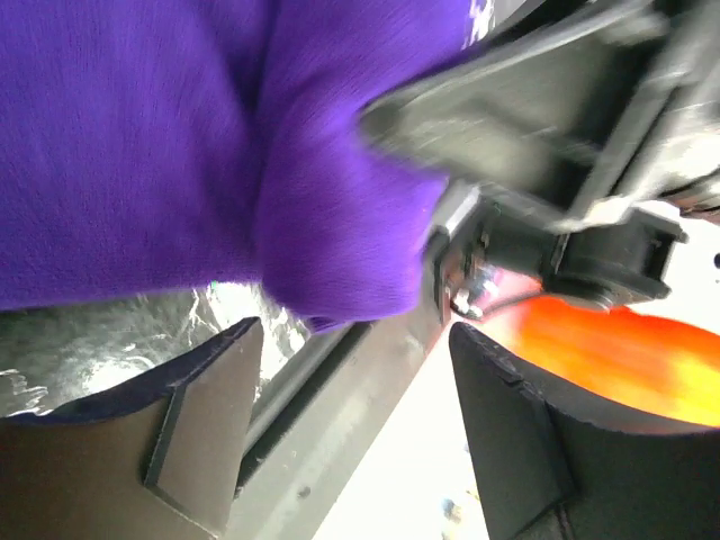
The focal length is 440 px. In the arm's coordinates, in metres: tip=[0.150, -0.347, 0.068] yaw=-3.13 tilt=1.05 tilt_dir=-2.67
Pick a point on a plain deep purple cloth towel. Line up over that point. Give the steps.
Plain deep purple cloth towel: at (183, 151)
Spot straight below the gripper: (329, 320)
Offset right in the picture ~ -0.014 m
Offset up in the picture ~ 0.055 m
Picture right, in the arm's axes = (cos(yaw), sin(yaw)) = (cos(-3.13), sin(-3.13)) = (-1.000, -0.012)
Picture up, in the arm's axes = (-sin(yaw), cos(yaw)) = (0.012, -1.000)
Move = offset right * picture right + offset up * picture up = -0.014 * (-1.000, -0.012) + 0.055 * (0.012, -1.000) = (0.015, -0.055) m
New position = tip + move = (0.150, -0.347) + (0.015, -0.055) = (0.165, -0.402) m
Length of the move = sqrt(0.015**2 + (-0.055)**2) = 0.057 m
Lined up before the move (within 0.02 m)? 0.057 >= 0.02, so no
